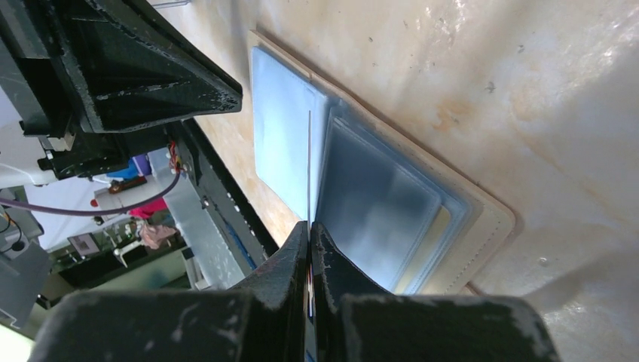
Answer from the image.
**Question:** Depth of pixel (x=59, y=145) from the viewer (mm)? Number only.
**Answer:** 158

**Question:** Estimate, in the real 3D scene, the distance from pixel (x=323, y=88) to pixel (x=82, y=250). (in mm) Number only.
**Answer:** 3860

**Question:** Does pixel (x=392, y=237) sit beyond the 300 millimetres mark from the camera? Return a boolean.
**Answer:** False

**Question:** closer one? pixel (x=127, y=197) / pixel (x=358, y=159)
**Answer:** pixel (x=358, y=159)

